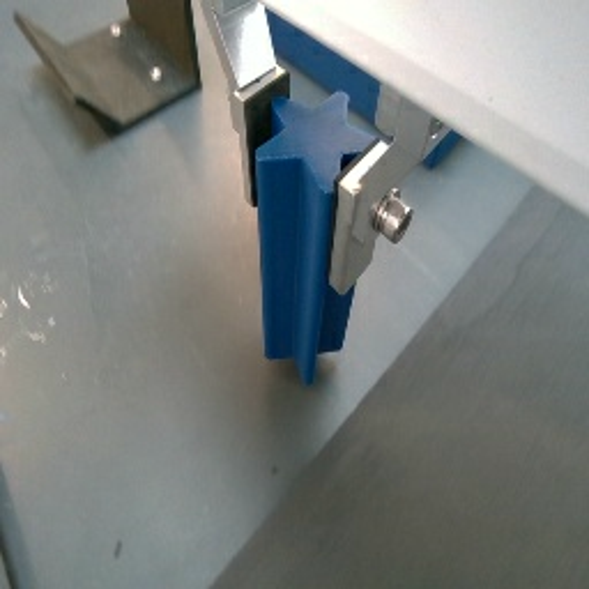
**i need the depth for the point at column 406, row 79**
Approximately 7.5 centimetres

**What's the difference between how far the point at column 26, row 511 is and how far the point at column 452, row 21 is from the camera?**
Approximately 10.4 centimetres

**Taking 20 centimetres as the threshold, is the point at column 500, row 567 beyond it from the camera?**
No

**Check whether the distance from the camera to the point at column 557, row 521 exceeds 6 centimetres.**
Yes

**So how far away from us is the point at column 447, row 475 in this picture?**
Approximately 12.7 centimetres

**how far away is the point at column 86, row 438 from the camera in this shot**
Approximately 18.6 centimetres

